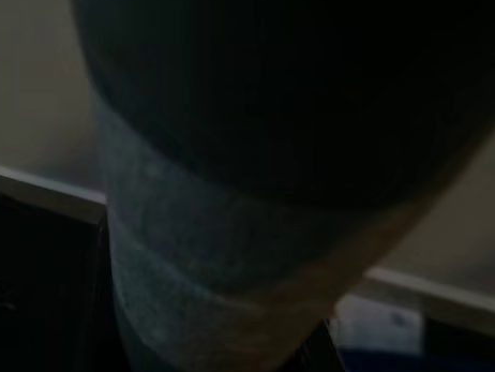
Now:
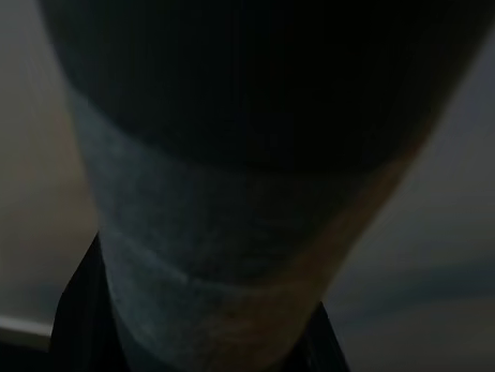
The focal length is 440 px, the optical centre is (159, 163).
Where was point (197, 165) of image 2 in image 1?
moved
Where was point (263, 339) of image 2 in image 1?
on the gripper
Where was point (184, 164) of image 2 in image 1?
moved
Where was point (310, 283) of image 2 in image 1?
on the gripper
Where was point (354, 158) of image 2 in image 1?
on the gripper
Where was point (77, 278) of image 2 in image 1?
on the gripper
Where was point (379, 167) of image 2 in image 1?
on the gripper
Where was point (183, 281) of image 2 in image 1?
on the gripper
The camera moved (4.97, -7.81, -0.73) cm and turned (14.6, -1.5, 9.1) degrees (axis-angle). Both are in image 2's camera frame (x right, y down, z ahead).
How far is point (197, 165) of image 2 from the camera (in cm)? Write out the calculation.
In image 1: it moved, so can't triangulate
Estimated depth ~ 4.6 cm
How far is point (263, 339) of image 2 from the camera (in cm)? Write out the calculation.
In image 1: it moves with the camera, so can't triangulate
Estimated depth ~ 6.3 cm
